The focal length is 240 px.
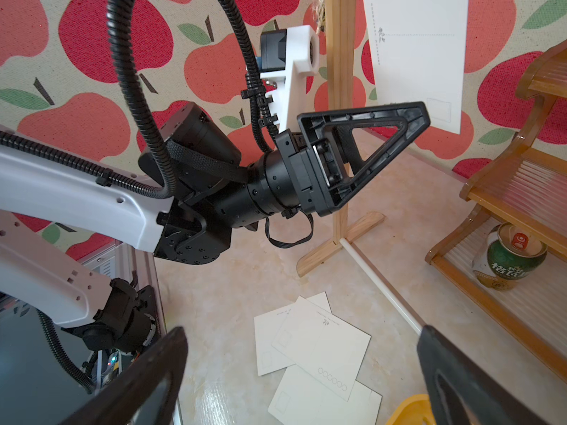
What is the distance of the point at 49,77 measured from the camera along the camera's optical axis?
1.573 feet

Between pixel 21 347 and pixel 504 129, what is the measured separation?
3.589 feet

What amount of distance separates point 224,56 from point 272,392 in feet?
2.19

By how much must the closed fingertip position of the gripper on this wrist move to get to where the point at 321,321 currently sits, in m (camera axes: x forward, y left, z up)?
(0.332, -0.062, -0.134)

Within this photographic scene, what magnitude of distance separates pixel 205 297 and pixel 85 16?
545mm

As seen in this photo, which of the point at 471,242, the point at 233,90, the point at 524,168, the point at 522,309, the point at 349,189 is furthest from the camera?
the point at 233,90

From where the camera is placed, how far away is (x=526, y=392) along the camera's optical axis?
30.2 cm

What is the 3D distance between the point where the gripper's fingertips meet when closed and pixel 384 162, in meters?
0.12

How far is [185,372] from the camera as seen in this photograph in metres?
0.44

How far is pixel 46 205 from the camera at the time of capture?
204 mm

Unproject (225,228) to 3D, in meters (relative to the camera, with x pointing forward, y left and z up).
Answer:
(0.255, 0.059, -0.015)

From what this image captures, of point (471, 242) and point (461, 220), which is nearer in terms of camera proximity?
point (471, 242)

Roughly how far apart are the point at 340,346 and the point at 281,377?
0.345 ft

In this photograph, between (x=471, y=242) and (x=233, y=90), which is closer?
(x=471, y=242)

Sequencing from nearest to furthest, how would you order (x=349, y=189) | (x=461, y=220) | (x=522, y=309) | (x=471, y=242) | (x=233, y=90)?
(x=349, y=189)
(x=522, y=309)
(x=471, y=242)
(x=461, y=220)
(x=233, y=90)

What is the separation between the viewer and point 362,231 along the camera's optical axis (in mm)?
516

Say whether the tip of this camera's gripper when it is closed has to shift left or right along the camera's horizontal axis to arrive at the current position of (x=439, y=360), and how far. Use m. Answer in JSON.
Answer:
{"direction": "right", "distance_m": 0.044}

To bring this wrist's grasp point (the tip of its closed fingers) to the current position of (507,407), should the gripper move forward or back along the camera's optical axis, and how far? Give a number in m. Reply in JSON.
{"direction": "back", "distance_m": 0.042}

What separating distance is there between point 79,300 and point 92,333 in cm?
6.5

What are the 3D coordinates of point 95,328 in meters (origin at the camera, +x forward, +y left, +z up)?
(0.383, 0.279, -0.161)

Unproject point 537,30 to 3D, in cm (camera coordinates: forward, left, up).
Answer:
(34.7, -41.3, 27.5)

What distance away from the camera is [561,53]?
0.784ft

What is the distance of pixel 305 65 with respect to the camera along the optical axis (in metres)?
0.19

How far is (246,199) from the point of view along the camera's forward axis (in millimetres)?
229

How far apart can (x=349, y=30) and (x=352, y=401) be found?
1.441 feet

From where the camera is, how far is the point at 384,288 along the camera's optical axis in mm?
428

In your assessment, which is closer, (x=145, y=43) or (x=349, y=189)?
(x=349, y=189)
